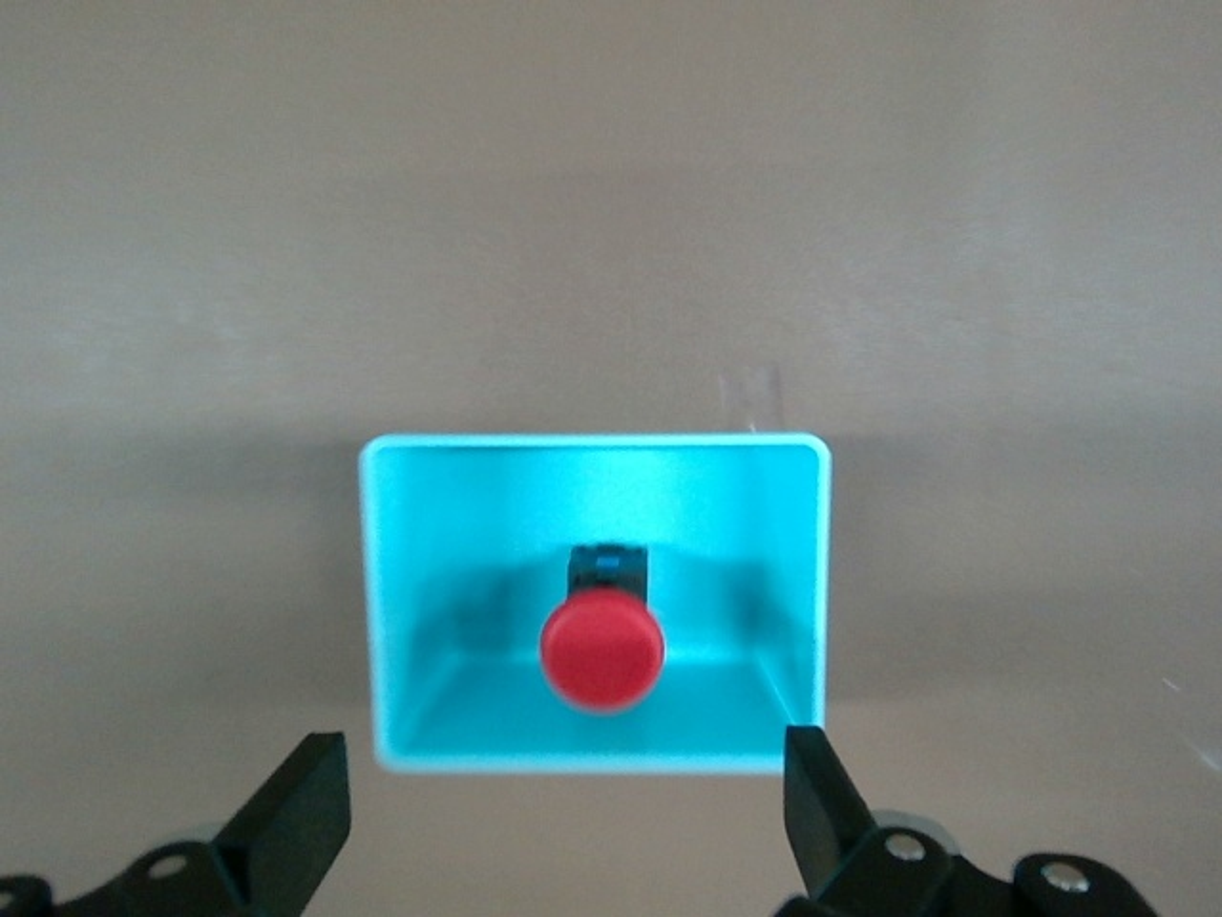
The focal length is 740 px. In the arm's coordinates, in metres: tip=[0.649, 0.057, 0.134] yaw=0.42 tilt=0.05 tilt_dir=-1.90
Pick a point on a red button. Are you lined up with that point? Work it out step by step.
Red button: at (600, 644)
Spot straight below the gripper: (587, 656)
Error right in the image ≈ 0.004 m
Error up in the image ≈ 0.004 m
Image right, in the arm's axes = (cos(yaw), sin(yaw)) = (cos(0.42), sin(0.42)) = (0.913, 0.408)
Image up, in the arm's axes = (-sin(yaw), cos(yaw)) = (-0.408, 0.913)
Move = error right · image right + error up · image up = 0.004 · (0.913, 0.408) + 0.004 · (-0.408, 0.913) = (0.002, 0.005) m
New position = tip + move = (0.649, 0.057) + (0.002, 0.005) = (0.651, 0.062) m
Distance to move = √(0.002² + 0.005²) = 0.005 m
Lined up (within 0.02 m)? 0.005 < 0.02, so yes
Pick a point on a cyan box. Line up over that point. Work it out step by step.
Cyan box: at (478, 520)
Spot straight below the gripper: (587, 656)
Error right in the image ≈ -0.049 m
Error up in the image ≈ 0.024 m
Image right, in the arm's axes = (cos(yaw), sin(yaw)) = (cos(0.42), sin(0.42)) = (0.913, 0.408)
Image up, in the arm's axes = (-sin(yaw), cos(yaw)) = (-0.408, 0.913)
Move = error right · image right + error up · image up = -0.049 · (0.913, 0.408) + 0.024 · (-0.408, 0.913) = (-0.055, 0.002) m
New position = tip + move = (0.649, 0.057) + (-0.055, 0.002) = (0.594, 0.059) m
Distance to move = √((-0.055)² + 0.002²) = 0.055 m
Lined up before the move (within 0.02 m)? 0.055 ≥ 0.02, so no
